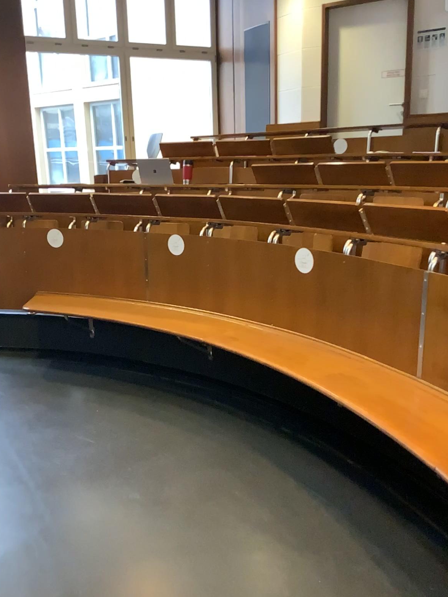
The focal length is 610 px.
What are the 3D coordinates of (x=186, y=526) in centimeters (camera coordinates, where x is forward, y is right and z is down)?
(253, -15, 94)

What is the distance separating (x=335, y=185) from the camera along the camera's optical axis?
13.5 ft

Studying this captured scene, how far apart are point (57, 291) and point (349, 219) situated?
7.90ft

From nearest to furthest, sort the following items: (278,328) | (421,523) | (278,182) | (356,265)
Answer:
(421,523), (356,265), (278,328), (278,182)

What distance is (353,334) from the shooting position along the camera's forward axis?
10.3ft

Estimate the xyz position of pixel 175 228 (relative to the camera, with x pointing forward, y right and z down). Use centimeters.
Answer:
(408, -33, -47)

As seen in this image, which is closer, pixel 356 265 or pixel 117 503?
pixel 117 503

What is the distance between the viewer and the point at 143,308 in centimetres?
407

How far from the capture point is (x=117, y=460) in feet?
10.1

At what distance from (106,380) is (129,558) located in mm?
1928

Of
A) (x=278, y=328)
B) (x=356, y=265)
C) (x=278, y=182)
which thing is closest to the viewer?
(x=356, y=265)

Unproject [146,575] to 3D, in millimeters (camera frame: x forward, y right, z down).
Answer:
(2245, -284, 1015)

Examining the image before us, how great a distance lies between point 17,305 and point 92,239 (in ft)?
3.01

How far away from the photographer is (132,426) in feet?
11.4

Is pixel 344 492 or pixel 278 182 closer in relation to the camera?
pixel 344 492

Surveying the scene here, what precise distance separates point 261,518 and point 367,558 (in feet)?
1.54

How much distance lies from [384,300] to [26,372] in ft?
8.68

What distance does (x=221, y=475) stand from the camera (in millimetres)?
2921

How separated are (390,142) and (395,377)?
270 centimetres

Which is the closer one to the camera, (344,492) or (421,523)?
(421,523)

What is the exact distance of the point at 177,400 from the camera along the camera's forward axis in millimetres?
3821

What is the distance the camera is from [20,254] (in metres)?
4.68

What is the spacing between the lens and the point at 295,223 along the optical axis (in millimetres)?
3558
